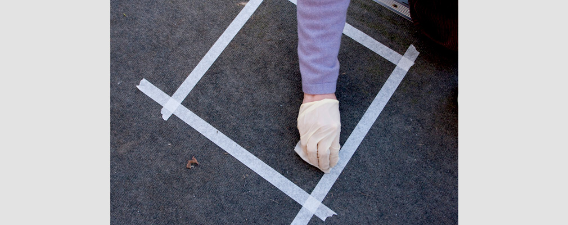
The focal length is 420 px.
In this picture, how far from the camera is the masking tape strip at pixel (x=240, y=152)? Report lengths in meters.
0.922 meters or so.
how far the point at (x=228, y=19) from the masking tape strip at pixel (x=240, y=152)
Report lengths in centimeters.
31.3 centimeters
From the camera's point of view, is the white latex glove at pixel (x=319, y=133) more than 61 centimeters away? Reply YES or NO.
YES
